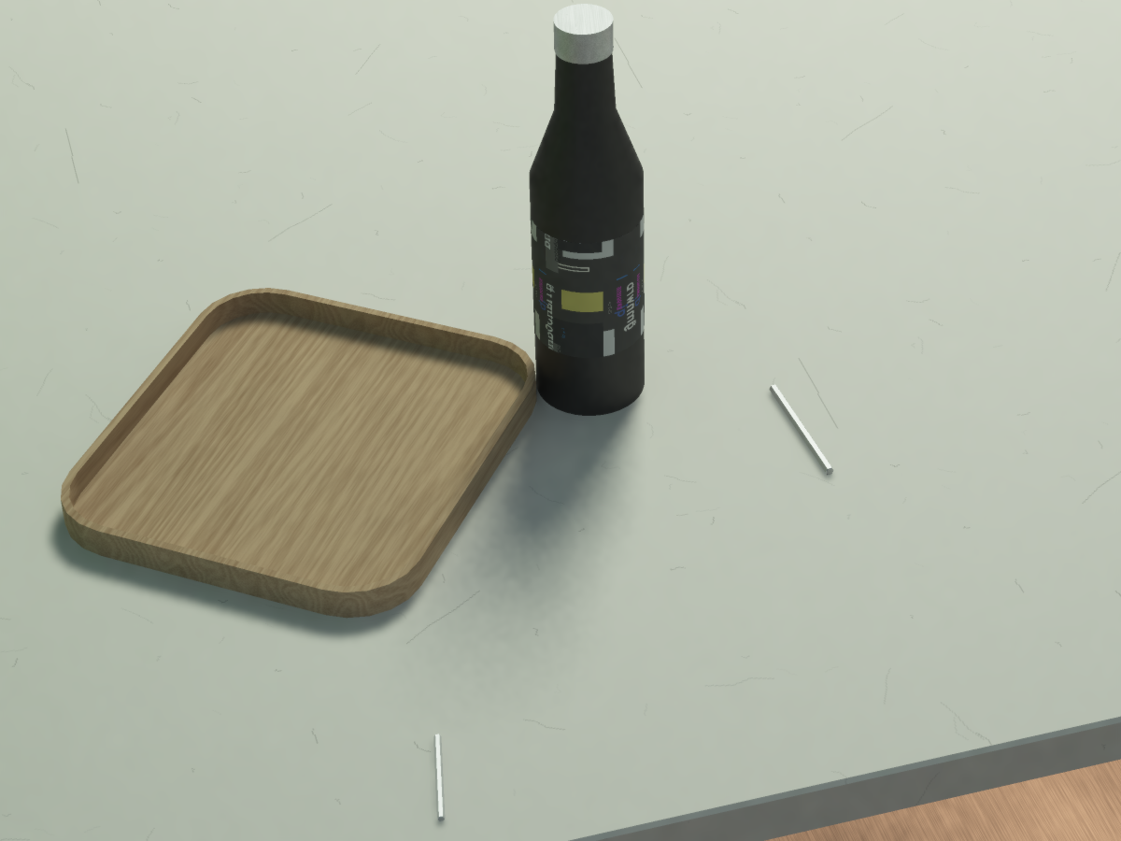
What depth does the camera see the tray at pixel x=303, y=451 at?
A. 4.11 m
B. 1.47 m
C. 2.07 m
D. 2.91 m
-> B
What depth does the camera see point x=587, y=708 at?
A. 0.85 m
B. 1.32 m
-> B
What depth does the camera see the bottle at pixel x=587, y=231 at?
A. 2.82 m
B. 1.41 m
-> B
